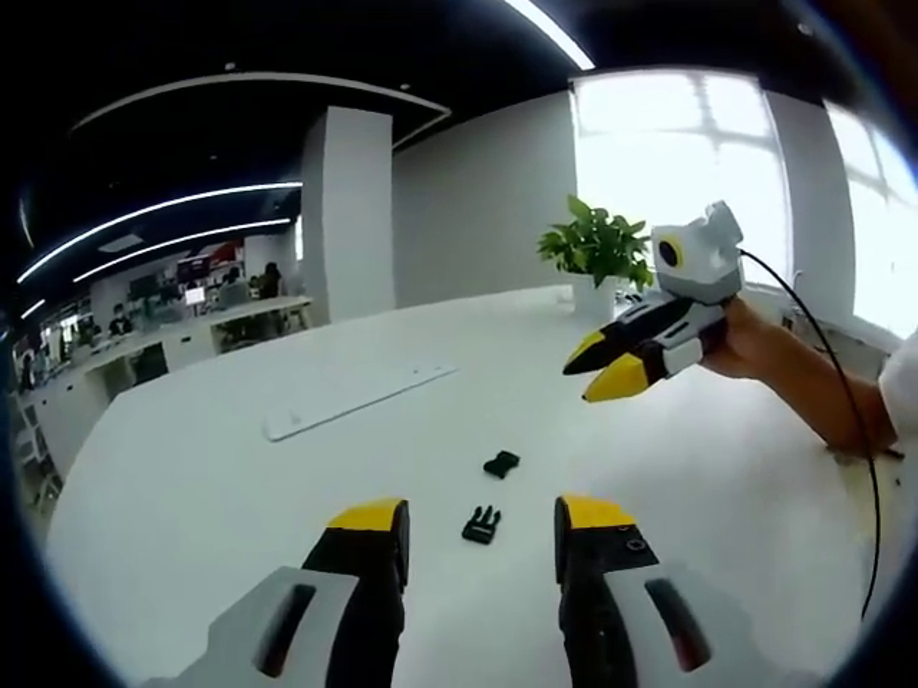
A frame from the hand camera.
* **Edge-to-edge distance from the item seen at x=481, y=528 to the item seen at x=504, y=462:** 0.041 metres
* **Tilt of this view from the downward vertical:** 74 deg
